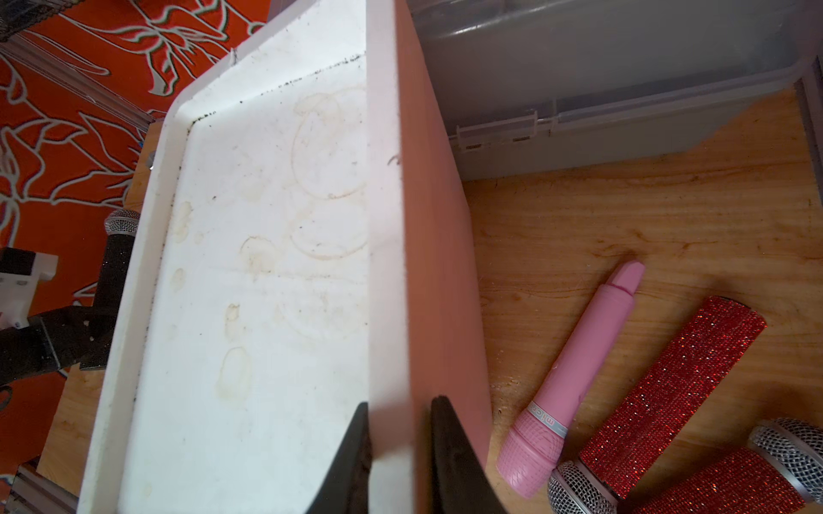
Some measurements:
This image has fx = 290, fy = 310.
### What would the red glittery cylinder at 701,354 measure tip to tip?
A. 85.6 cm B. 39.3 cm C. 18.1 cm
C

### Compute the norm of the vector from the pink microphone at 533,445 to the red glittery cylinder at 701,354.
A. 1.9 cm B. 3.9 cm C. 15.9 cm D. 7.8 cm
C

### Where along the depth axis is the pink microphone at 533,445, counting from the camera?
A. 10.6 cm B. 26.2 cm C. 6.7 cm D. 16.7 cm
B

